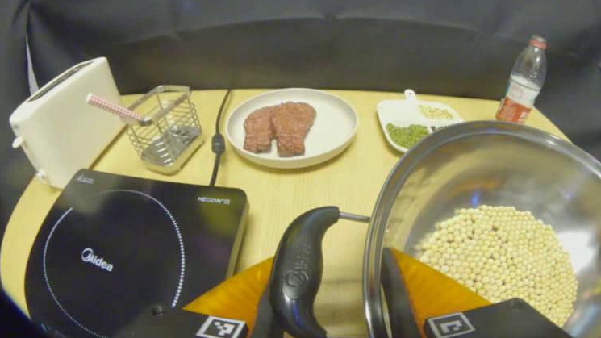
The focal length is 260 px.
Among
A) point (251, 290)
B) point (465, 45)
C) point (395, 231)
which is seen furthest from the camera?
point (465, 45)

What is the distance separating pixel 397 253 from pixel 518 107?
1.335 feet

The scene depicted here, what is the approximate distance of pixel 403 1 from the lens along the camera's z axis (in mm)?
365

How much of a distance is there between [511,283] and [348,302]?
149mm

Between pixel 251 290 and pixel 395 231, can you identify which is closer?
pixel 251 290

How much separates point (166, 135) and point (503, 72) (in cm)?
70.8

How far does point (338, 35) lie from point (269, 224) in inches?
16.24

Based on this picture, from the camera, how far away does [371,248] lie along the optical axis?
11.8cm

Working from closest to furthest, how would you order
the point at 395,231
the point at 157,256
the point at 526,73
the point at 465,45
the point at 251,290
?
the point at 251,290 → the point at 395,231 → the point at 157,256 → the point at 526,73 → the point at 465,45

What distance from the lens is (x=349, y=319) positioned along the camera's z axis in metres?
0.20

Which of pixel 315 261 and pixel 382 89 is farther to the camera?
pixel 382 89

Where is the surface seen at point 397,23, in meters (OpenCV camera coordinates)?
(0.182, -0.321, 0.402)

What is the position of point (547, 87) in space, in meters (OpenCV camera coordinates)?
(0.633, -0.223, 0.403)

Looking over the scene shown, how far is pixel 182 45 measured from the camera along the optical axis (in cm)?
47.2

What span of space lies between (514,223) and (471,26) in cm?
46.8

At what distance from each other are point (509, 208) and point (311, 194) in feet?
0.76

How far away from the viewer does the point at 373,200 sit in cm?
31.1

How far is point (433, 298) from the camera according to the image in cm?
8.2

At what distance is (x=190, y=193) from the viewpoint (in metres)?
0.26

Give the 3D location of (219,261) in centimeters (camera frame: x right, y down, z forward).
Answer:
(-7.0, 9.0, 19.9)

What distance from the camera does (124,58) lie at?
487 mm

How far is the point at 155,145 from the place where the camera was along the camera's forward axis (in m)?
0.33

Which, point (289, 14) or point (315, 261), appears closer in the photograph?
point (315, 261)
